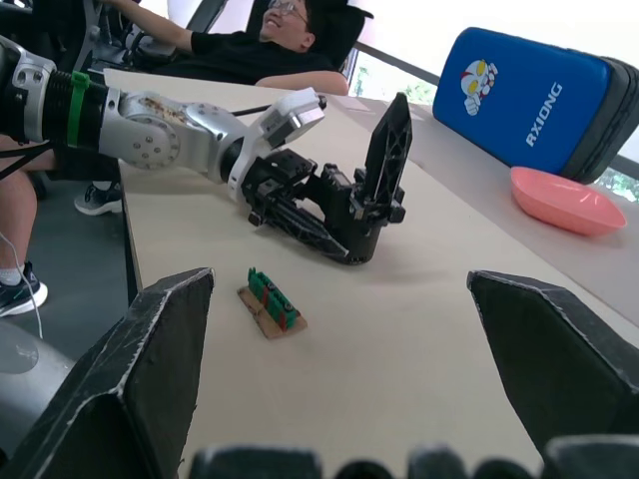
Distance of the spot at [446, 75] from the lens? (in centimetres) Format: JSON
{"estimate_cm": 81.9}
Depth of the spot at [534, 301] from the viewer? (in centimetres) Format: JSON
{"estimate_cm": 7.6}
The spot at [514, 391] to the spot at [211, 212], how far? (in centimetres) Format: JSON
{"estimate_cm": 30.7}
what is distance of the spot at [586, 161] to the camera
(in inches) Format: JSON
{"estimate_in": 23.9}
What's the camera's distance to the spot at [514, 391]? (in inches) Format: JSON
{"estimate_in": 3.4}
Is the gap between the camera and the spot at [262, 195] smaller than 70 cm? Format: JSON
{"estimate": true}
